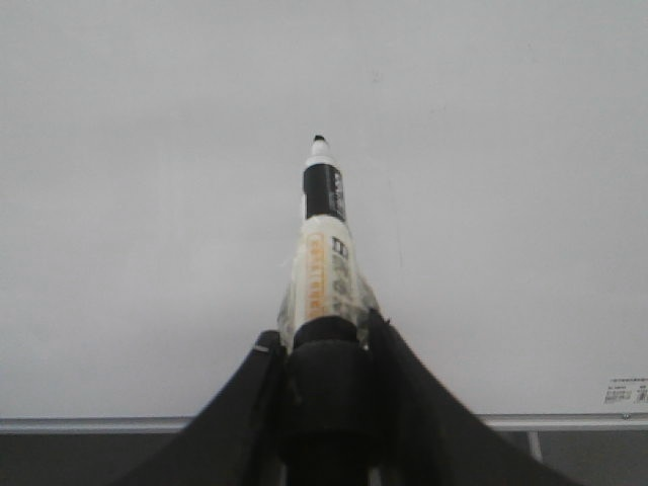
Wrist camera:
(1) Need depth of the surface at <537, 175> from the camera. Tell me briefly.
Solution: Along the camera's viewing axis, the surface at <537, 175> is 291 mm out.
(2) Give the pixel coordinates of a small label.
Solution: <627, 393>
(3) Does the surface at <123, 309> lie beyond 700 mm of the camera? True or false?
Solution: False
